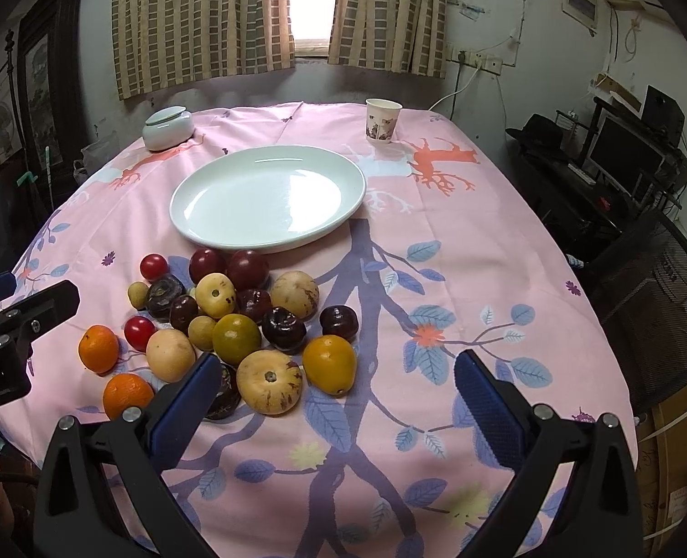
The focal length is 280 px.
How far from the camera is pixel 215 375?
0.10m

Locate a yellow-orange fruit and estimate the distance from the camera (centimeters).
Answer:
(330, 363), 18.4 centimeters

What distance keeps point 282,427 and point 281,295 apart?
0.10 m

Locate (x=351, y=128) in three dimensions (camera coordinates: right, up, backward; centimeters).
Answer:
(1.9, 33.5, -56.5)

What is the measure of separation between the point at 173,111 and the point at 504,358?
2.547 feet

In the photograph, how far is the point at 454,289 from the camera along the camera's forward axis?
0.27 m

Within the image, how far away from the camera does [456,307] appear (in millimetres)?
251

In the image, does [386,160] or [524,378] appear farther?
[386,160]

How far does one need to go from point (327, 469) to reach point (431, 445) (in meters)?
0.07

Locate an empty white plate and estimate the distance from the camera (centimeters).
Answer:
(264, 199), 35.6 centimeters

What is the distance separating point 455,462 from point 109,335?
0.30m

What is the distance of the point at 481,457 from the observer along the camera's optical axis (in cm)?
15.3

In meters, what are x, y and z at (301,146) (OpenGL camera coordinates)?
(-0.068, 0.216, -0.420)

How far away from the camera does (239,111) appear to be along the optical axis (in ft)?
2.18

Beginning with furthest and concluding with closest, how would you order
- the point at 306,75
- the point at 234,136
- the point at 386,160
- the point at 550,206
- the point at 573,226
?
the point at 306,75
the point at 550,206
the point at 573,226
the point at 234,136
the point at 386,160

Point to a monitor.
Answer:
[630,153]

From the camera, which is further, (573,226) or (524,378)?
(573,226)

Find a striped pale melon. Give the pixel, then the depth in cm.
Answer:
(269,381), 17.4 cm

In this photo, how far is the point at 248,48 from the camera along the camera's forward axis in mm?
804

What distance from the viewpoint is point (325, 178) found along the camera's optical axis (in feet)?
1.29

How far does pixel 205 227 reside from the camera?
1.022 ft
